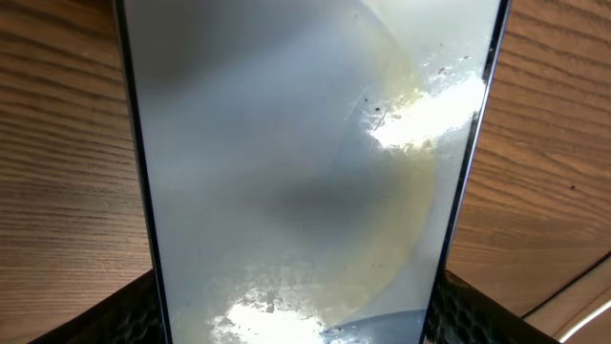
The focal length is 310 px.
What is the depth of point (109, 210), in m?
0.143
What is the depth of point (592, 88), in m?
0.188
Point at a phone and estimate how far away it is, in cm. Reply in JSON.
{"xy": [308, 99], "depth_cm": 6.2}
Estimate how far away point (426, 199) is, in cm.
7.3
